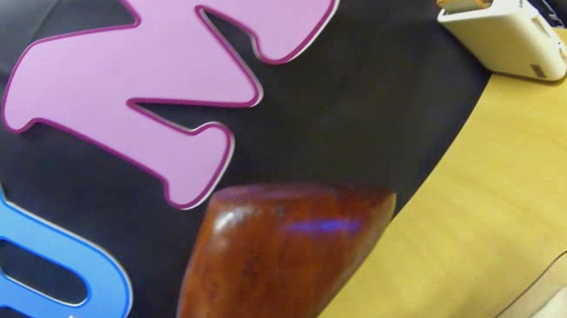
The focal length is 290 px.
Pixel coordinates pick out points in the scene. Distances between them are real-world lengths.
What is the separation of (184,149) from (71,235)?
0.677 feet

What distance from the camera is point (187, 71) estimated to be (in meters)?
0.28

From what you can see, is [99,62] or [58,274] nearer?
[99,62]

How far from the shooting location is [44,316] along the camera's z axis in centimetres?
26.9

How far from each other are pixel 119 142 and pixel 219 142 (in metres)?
0.12

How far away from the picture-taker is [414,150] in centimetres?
43.6

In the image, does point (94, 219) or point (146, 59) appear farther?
point (94, 219)

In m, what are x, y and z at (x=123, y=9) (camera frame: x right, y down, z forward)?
(-0.158, -0.199, 0.231)

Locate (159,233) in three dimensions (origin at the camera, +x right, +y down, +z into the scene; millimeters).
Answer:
(-160, 108, 325)

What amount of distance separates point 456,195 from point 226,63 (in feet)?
1.33

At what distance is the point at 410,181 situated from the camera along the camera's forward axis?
45.9 cm

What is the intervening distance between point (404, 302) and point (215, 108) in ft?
1.35

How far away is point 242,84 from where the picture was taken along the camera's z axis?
0.988 feet

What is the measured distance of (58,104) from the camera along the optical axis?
0.773ft

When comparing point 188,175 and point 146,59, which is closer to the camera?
point 146,59

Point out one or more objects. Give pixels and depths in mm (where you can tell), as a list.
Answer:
- white toaster (506, 37)
- dark wooden spoon (275, 281): 53 mm
- wooden table (502, 167)

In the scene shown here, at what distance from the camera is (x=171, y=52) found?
0.26m

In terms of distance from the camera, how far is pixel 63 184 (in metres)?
0.26
